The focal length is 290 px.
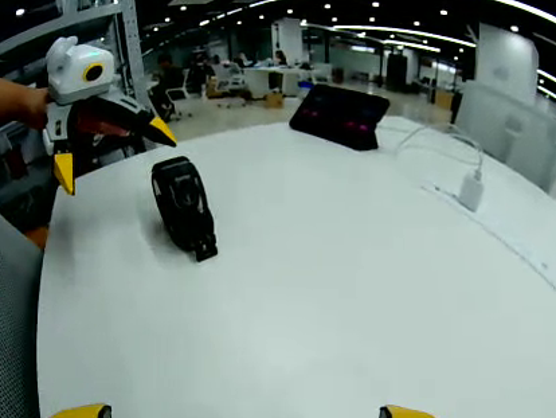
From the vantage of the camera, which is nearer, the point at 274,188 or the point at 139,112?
the point at 139,112

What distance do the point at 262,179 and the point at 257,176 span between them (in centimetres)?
1.4

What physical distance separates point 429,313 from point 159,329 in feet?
0.75

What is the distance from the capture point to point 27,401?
13.8cm

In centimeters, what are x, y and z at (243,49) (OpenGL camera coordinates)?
(-58.5, 333.9, -519.5)

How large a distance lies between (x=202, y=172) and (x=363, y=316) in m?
0.37

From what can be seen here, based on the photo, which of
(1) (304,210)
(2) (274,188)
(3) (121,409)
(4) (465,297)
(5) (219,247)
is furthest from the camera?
(2) (274,188)

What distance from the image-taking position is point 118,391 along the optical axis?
0.474ft

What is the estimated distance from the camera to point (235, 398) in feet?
0.49

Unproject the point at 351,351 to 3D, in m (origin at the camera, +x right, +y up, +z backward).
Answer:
(0.055, -0.099, -0.181)

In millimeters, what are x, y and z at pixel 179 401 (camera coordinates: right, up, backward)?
(-62, -122, -145)

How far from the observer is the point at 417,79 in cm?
465.1

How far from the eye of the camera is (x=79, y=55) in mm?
236

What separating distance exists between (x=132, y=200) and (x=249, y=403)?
0.36 metres

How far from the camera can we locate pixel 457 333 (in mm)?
190

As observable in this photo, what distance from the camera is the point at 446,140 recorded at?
0.70 meters

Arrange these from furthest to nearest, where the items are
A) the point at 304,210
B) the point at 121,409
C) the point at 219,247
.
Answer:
the point at 304,210 → the point at 219,247 → the point at 121,409

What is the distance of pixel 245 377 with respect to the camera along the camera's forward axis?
0.16 metres

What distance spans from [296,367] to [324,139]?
21.51 inches

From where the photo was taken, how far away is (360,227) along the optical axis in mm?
314

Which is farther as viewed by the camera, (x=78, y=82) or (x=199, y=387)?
(x=78, y=82)

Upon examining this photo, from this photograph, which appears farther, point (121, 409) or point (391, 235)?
point (391, 235)

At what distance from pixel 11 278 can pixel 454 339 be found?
47.7 cm
